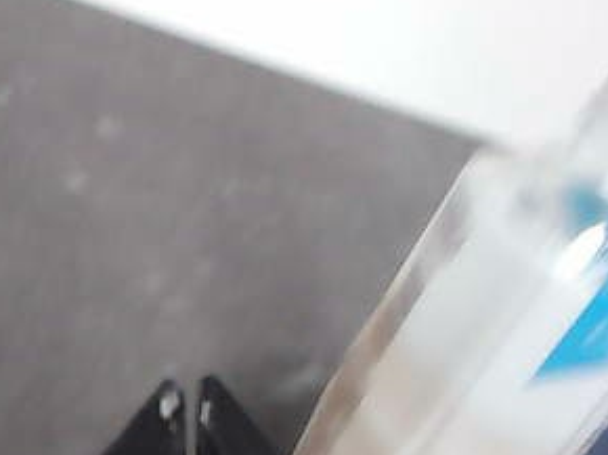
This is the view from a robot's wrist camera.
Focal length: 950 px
Find the distance between the jasmine bottle near (514, 328) and the camera. (Unit: inches)
Answer:
8.9 inches
If you stretched a string from the point at (273, 340) straight to the jasmine bottle near (514, 328), how long would it be? (Unit: inches)
Answer:
9.6 inches
I want to know how far the point at (571, 7) is from the camera. (Unit: inches)
Answer:
31.1 inches
